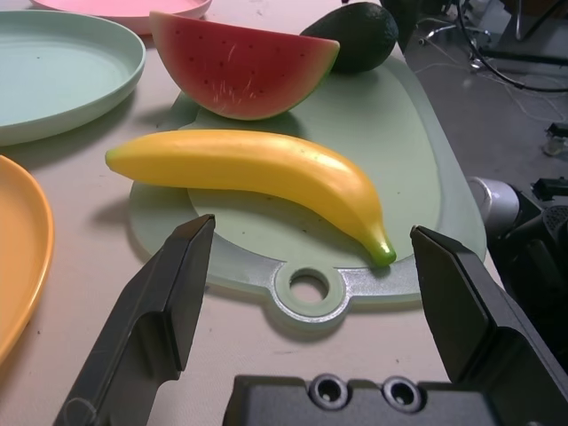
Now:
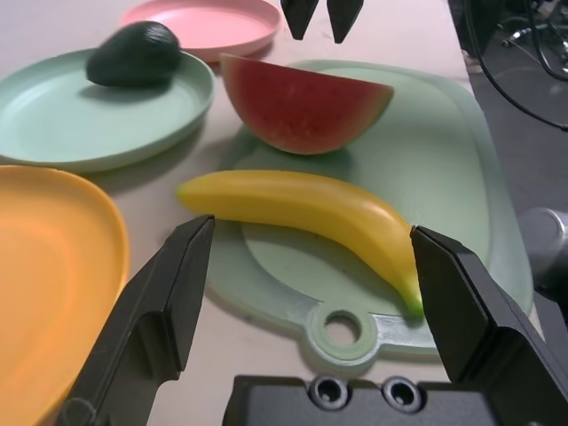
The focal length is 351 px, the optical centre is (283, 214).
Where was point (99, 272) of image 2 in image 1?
[18, 253]
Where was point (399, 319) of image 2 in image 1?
[366, 271]
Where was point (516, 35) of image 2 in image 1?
[431, 34]
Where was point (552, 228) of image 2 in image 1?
[481, 193]
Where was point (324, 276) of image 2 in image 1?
[284, 236]
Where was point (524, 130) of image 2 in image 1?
[444, 119]
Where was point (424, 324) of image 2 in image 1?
[390, 273]
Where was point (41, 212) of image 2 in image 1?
out of view
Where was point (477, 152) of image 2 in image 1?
[418, 115]
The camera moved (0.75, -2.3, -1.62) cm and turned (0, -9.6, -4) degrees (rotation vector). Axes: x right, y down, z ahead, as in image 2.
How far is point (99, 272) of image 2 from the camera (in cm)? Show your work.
In image 1: (18, 253)
Lens distortion: small
Corrected for the turn = (18, 253) rotated by (0, 9.6, 4) degrees = (99, 234)
Parallax in y = 234 − 272 = -38 px
Pixels from centre = 234 − 214 = 20 px
Depth = (focal length × move down − pixels from centre × move ahead) ÷ parallax = (351 × (-2.3) − 20 × (-1.62)) ÷ (-38) = (-807.3 − (-32.4)) ÷ (-38) = -774.9 ÷ (-38) = 20.4 cm
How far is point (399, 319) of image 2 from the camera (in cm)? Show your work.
In image 1: (366, 271)
Lens distortion: small
Corrected for the turn = (366, 271) rotated by (0, 9.6, 4) degrees = (427, 282)
Parallax in y = 282 − 319 = -37 px
Pixels from centre = 282 − 214 = 68 px
Depth = (focal length × move down − pixels from centre × move ahead) ÷ parallax = (351 × (-2.3) − 68 × (-1.62)) ÷ (-37) = (-807.3 − (-110.16)) ÷ (-37) = -697.14 ÷ (-37) = 18.8 cm
